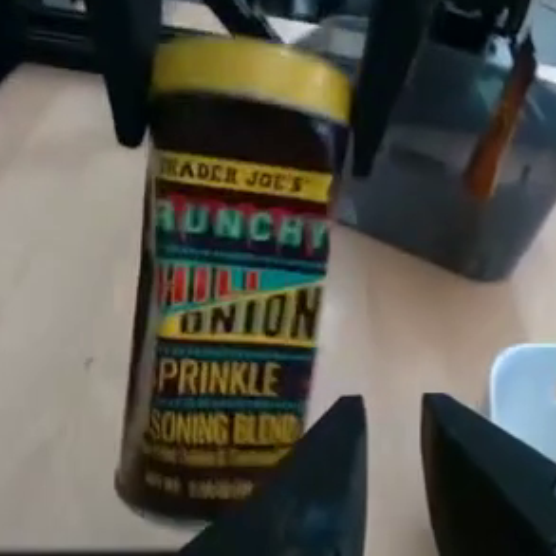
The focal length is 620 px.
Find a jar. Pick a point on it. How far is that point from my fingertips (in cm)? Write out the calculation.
Where the fingertips would meet: at (384, 428), depth ≈ 10.9 cm
Jar: at (253, 99), depth ≈ 12.6 cm
Ahead = object depth − fingertip depth = 12.6 − 10.9 = 1.7 cm
Right of the fingertips ≈ -2.5 cm
Down from the fingertips ≈ -6.4 cm
Total distance = √(ahead² + right² + down²) = √(1.7² + (-2.5)² + (-6.4)²) = 7.1 cm
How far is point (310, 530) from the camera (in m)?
0.062
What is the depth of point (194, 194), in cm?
13.0
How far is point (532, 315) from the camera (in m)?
0.380
